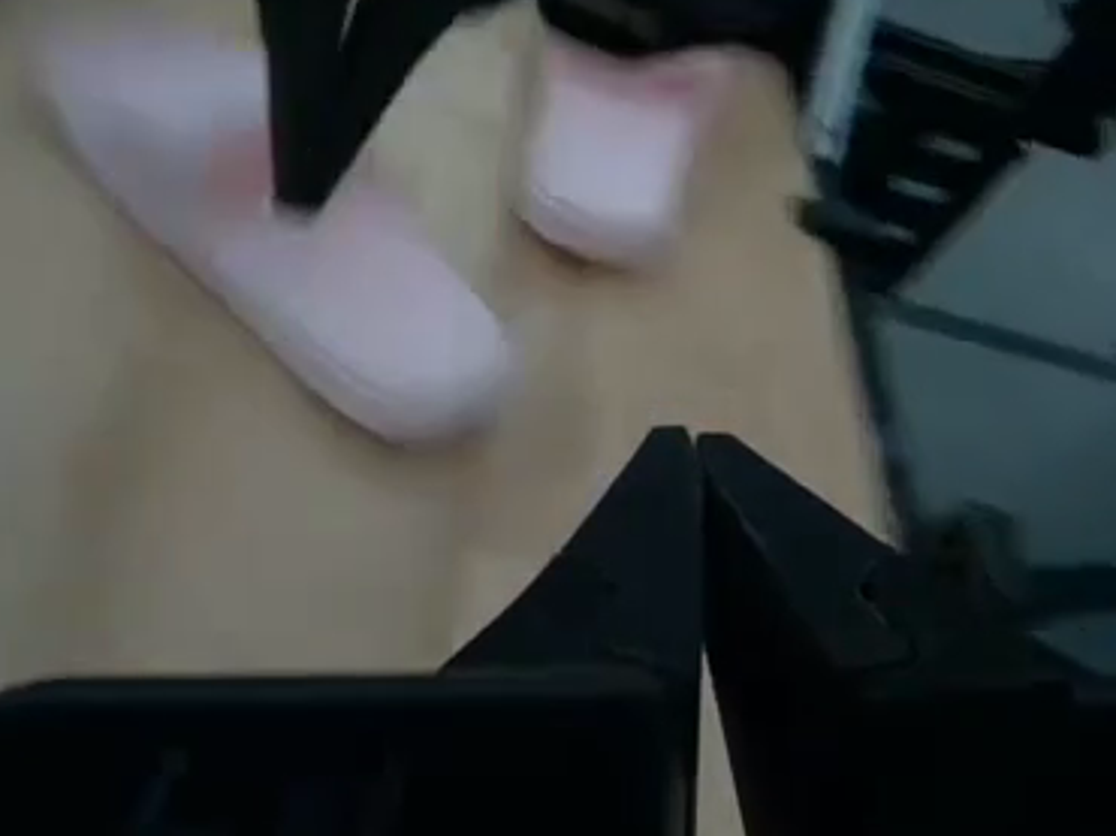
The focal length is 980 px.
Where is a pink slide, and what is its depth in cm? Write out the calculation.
Pixel: (628, 110)
Edges: (531, 136), (692, 161)
Apparent size = sqrt((692 - 531)**2 + (161 - 136)**2) = 163 px
True size ~ 9.2 cm
Depth = focal length * true size / apparent size = 980 * 9.2 / 163 = 55.3 cm
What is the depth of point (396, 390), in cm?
37.6
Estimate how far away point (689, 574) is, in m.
0.07
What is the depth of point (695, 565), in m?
0.07
